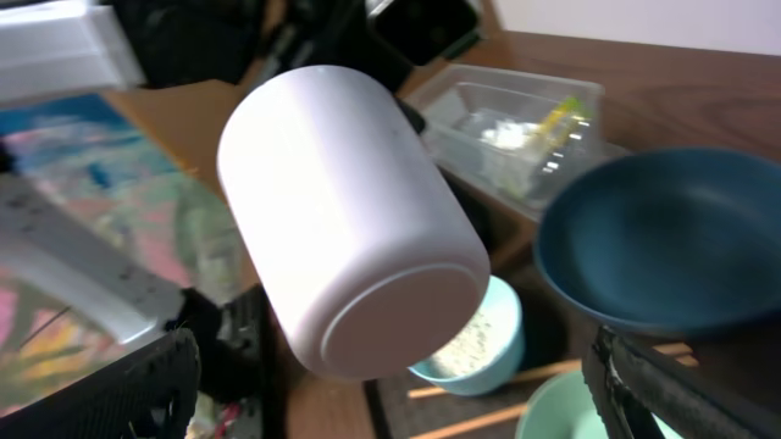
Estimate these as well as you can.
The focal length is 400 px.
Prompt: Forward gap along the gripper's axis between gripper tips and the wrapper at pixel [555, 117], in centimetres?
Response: 39.9 cm.

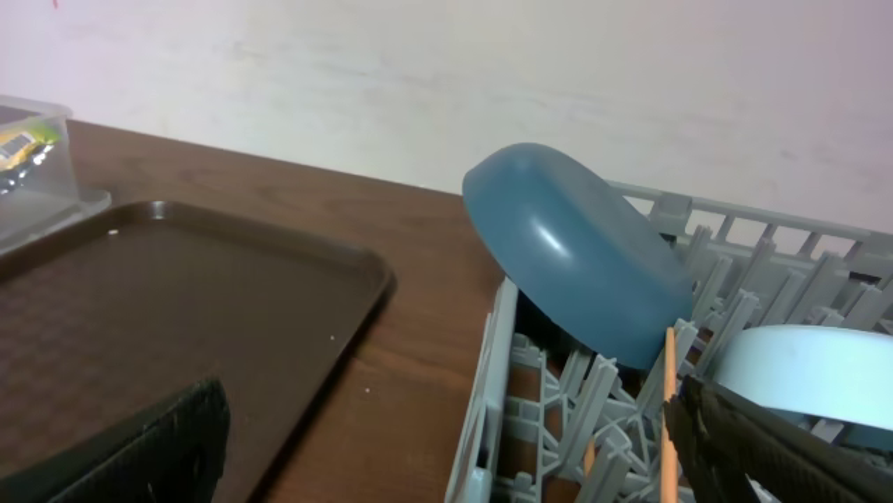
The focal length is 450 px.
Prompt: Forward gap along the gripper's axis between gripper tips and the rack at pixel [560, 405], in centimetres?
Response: 16.9 cm.

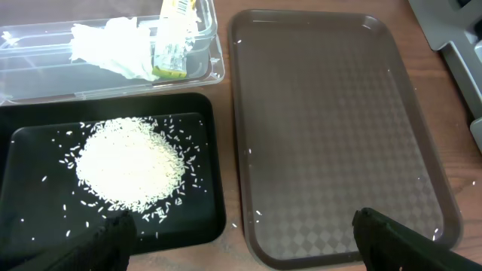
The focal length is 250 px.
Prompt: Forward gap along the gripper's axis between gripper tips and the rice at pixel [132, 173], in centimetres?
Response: 19.0 cm.

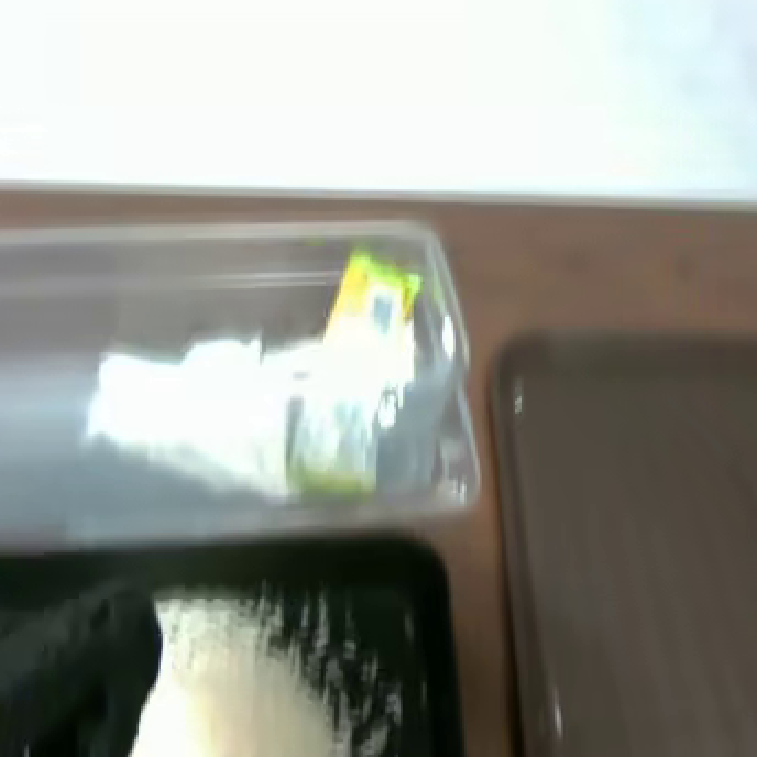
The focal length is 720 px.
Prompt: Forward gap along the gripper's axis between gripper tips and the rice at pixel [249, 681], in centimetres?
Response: 15.2 cm.

